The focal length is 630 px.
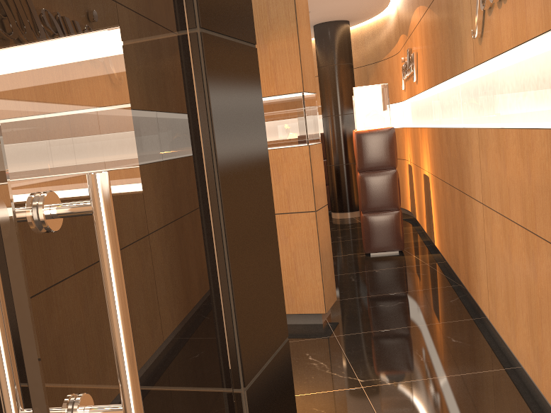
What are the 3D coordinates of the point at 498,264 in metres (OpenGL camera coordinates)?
(1.41, -0.37, -3.99)

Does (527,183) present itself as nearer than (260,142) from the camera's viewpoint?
No

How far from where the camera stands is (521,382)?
3.60 meters

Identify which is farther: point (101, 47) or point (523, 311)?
point (523, 311)

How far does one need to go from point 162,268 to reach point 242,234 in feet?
1.75

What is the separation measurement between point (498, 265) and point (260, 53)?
2353 mm

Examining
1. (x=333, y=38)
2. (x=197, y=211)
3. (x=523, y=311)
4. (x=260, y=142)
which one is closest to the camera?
(x=197, y=211)

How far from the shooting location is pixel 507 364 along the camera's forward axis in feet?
12.7

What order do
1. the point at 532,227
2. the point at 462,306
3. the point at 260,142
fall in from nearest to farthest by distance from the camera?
the point at 260,142 → the point at 532,227 → the point at 462,306

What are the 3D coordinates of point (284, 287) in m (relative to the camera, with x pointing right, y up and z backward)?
(0.07, -0.66, -5.09)

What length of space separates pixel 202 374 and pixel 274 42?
153 inches

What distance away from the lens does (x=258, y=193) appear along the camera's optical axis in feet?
5.75

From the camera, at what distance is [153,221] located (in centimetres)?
107

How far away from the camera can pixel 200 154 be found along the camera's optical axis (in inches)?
57.2

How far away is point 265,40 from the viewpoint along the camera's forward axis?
4.85 m

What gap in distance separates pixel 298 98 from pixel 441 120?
179 cm

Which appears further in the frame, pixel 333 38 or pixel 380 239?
pixel 333 38

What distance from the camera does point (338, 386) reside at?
12.5ft

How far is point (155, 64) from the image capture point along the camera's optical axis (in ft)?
3.86

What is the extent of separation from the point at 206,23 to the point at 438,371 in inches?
119

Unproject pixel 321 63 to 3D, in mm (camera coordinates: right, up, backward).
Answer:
(782, 2413, -10735)

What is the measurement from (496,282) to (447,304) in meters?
1.21

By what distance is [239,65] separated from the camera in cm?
168
